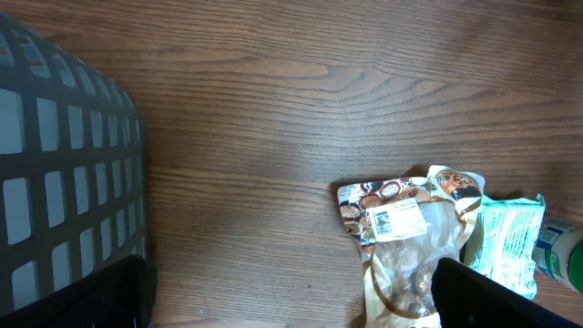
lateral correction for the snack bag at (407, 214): Right by 112 millimetres.
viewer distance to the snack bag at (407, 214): 287 millimetres.
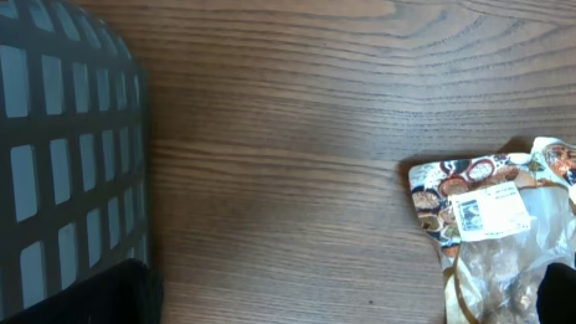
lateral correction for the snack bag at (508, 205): Right by 115 millimetres.
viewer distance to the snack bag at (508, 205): 287 millimetres.
